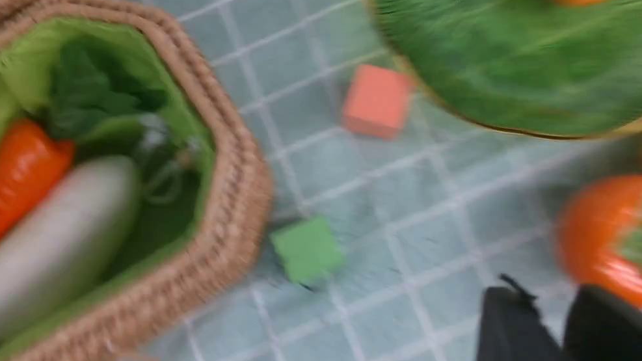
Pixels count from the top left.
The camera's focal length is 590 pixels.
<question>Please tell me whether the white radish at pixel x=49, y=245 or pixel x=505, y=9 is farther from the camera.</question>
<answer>Pixel x=505, y=9.</answer>
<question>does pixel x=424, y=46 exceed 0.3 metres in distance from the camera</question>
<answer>Yes.</answer>
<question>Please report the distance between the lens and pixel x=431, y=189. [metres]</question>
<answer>0.428 metres.</answer>
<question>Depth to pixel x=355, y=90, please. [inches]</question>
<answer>15.7 inches.</answer>
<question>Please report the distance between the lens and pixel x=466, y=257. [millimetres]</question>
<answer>421 millimetres.</answer>
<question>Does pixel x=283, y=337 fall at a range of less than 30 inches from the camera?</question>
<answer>Yes.</answer>
